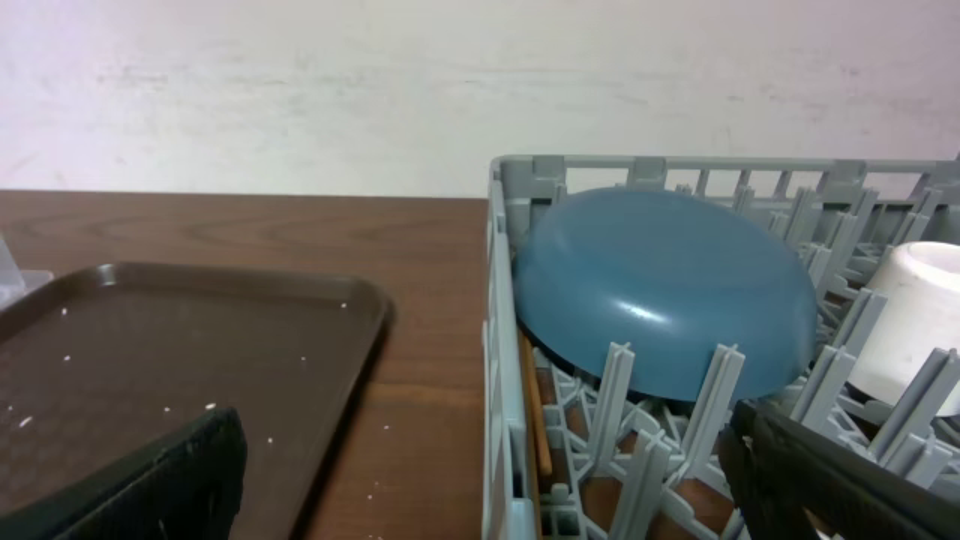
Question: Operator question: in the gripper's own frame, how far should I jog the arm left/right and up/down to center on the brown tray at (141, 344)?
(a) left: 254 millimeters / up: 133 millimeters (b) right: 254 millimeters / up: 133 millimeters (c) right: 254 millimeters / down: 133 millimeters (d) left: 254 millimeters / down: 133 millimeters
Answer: d

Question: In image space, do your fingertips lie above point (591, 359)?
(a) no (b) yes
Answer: a

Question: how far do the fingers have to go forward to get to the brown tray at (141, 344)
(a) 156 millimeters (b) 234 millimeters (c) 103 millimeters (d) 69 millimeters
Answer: b

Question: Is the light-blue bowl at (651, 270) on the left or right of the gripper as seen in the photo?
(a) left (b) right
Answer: b

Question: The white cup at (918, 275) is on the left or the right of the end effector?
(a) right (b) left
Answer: a

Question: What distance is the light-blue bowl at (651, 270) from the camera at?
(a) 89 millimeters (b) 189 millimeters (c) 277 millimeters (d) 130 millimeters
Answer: c

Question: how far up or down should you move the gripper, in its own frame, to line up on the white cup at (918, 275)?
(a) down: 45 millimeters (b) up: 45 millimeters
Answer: a

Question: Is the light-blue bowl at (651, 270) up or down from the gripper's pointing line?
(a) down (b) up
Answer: a

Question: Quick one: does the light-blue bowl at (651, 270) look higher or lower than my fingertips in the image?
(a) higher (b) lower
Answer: a

